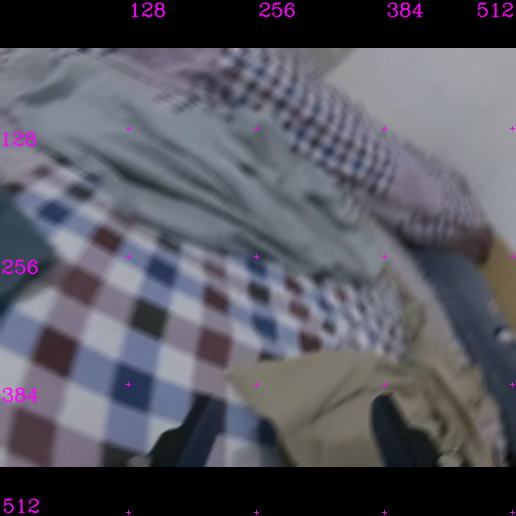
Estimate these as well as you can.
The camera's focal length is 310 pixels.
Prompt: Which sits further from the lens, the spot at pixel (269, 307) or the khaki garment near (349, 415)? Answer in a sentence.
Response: The spot at pixel (269, 307) is deeper.

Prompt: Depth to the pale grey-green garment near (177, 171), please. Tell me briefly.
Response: Approximately 29.6 cm.

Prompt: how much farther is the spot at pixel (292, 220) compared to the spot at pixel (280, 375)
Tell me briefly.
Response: Estimated 15.3 cm.

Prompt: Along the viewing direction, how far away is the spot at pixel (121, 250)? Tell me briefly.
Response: 21.9 cm from the camera.

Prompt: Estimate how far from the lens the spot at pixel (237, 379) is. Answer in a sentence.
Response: Its depth is about 19.7 cm.

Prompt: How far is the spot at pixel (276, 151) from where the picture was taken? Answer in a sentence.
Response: It's 49.7 cm away.

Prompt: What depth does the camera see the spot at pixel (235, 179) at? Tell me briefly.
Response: Estimated at 33.0 cm.

